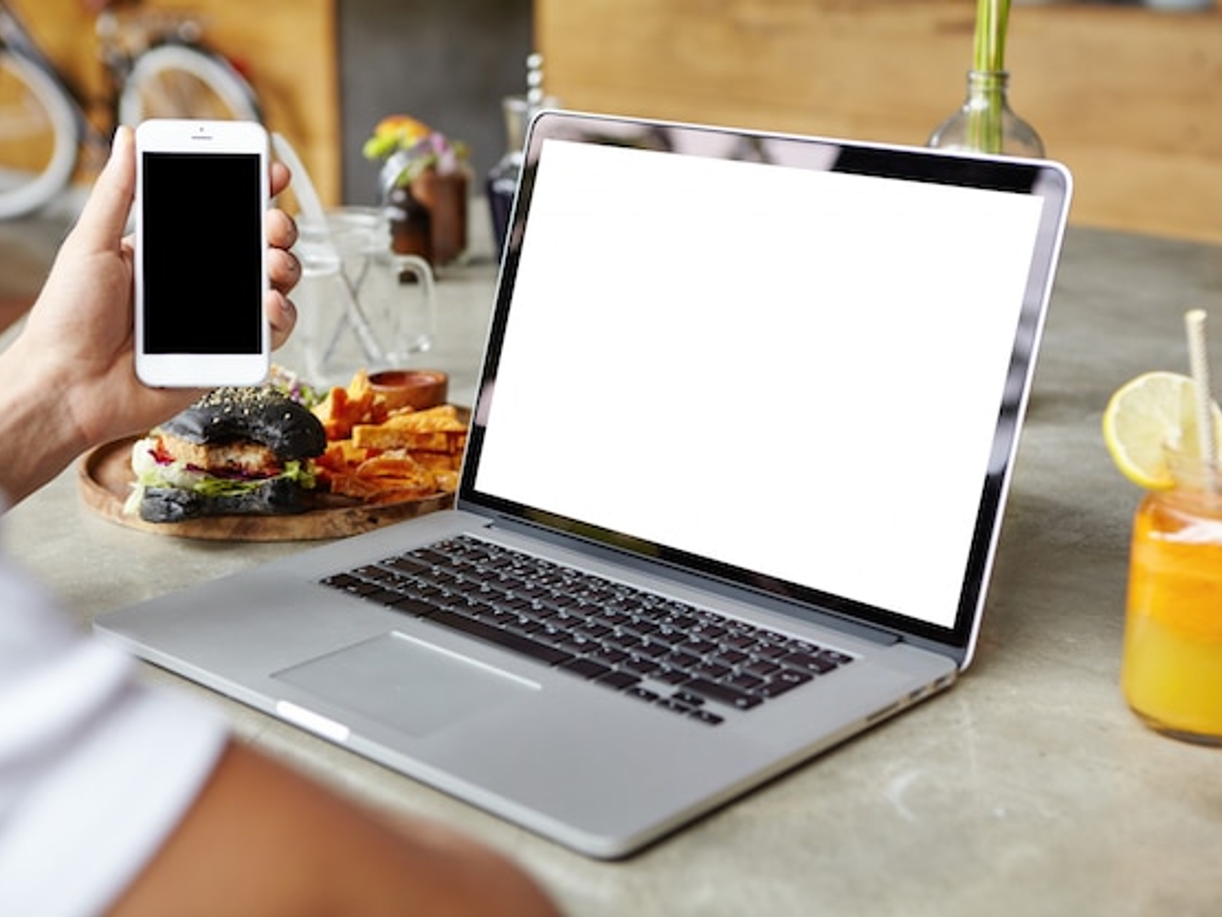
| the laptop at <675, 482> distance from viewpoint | 116.8 centimetres |
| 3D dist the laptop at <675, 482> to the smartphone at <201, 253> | 25.8 centimetres |
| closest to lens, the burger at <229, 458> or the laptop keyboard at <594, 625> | the laptop keyboard |
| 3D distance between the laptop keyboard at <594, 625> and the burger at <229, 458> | 26.3 centimetres |
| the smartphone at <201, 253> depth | 121.8 centimetres |
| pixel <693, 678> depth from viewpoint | 104.7 centimetres |
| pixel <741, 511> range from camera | 114.2 centimetres |
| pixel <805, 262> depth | 114.3 centimetres |
